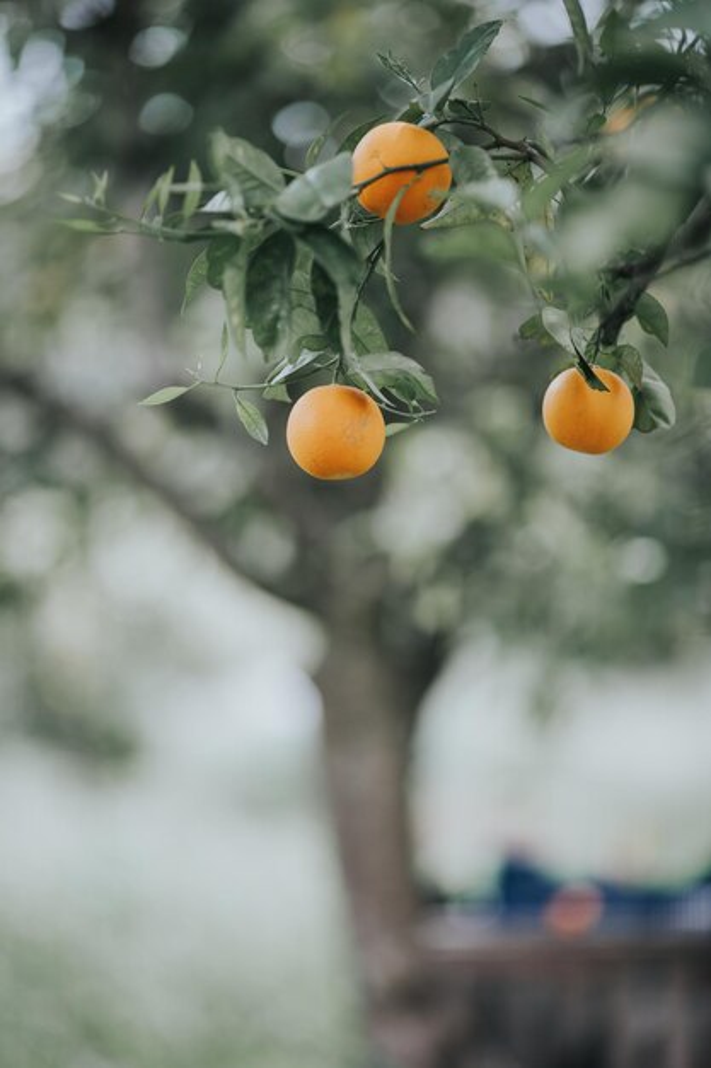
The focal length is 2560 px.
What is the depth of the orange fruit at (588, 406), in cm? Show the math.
Edges: (542, 410), (634, 410)
Actual span ~ 6.2 cm
Apparent span = 634 - 542 = 92 px
Distance from the camera = focal length * actual span / apparent span = 2560 * 6.2 / 92 = 172.5 cm
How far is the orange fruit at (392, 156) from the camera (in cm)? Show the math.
Edges: (401, 121), (401, 225)
Actual span ~ 6.6 cm
Apparent span = 225 - 121 = 104 px
Distance from the camera = focal length * actual span / apparent span = 2560 * 6.6 / 104 = 162.5 cm
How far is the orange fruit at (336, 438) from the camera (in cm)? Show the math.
Edges: (285, 434), (386, 434)
Actual span ~ 6.6 cm
Apparent span = 386 - 285 = 101 px
Distance from the camera = focal length * actual span / apparent span = 2560 * 6.6 / 101 = 167.3 cm
